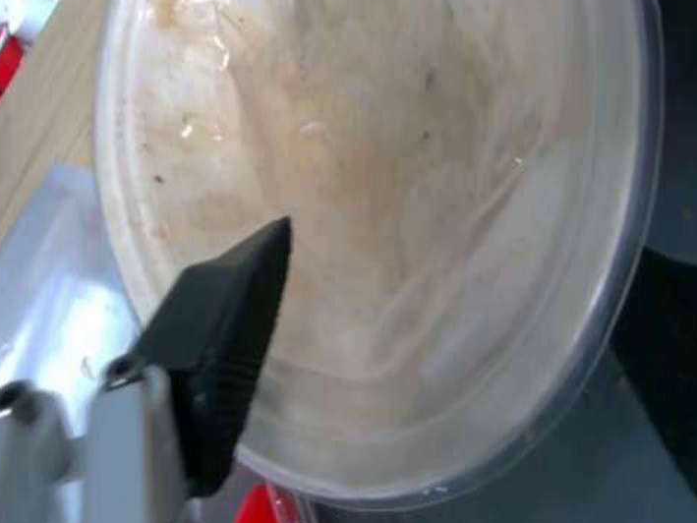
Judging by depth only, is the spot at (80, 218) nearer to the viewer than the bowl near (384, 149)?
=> No.
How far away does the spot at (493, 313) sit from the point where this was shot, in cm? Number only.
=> 8.7
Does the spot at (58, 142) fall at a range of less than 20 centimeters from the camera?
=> No.
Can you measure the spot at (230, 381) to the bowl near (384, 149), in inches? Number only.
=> 3.7
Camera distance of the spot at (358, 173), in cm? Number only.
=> 17.1
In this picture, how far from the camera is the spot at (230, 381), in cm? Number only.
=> 9.5
